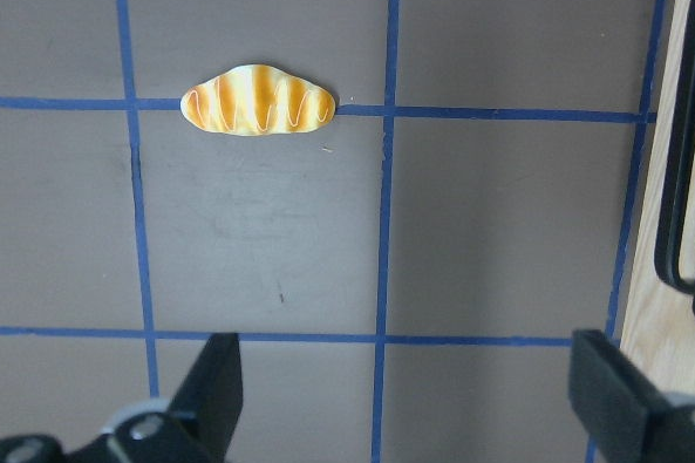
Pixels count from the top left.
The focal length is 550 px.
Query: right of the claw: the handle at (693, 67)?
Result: yes
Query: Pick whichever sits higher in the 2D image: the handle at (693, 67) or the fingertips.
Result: the handle at (693, 67)
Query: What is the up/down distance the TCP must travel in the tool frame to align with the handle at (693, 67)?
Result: up: 8.4 centimetres
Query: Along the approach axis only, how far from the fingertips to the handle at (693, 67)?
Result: around 17.1 centimetres
